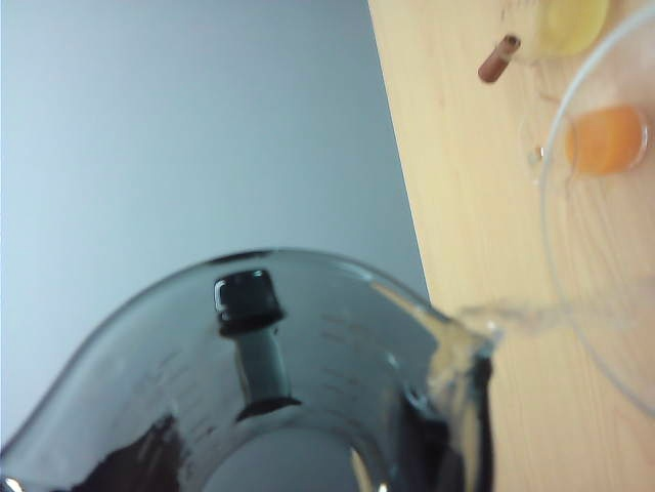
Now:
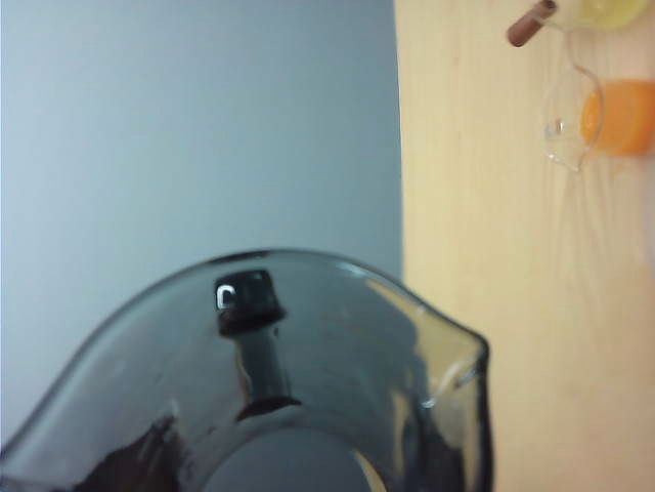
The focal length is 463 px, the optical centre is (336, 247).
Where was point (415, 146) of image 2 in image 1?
[419, 185]
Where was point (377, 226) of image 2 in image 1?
[394, 268]
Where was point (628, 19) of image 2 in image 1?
[589, 43]
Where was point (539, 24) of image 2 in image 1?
[505, 60]
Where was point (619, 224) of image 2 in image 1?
[621, 240]
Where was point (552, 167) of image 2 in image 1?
[547, 191]
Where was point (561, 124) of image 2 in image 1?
[541, 150]
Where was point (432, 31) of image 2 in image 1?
[416, 77]
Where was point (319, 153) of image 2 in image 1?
[328, 206]
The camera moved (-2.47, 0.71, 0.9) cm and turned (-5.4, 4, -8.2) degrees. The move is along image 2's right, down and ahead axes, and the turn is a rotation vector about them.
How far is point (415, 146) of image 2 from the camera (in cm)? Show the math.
In image 1: (419, 185)
Lens distortion: small
With the camera's turn undone = (419, 185) rotated by (5.4, -4, 8.2) degrees = (398, 151)
Parallax in x = 398 - 415 = -17 px
Pixels from centre = 398 - 336 = 62 px
Depth = (focal length * move right - pixels from centre * move ahead) / parallax = (463 * (-2.47) - 62 * 0.9) / (-17) = (-1143.61 - 55.8) / (-17) = -1199.41 / (-17) = 70.6 cm
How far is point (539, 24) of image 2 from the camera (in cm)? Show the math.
In image 1: (505, 60)
Lens distortion: small
With the camera's turn undone = (505, 60) rotated by (5.4, -4, 8.2) degrees = (504, 37)
Parallax in x = 504 - 539 = -35 px
Pixels from centre = 504 - 336 = 168 px
Depth = (focal length * move right - pixels from centre * move ahead) / parallax = (463 * (-2.47) - 168 * 0.9) / (-35) = (-1143.61 - 151.2) / (-35) = -1294.81 / (-35) = 37.0 cm
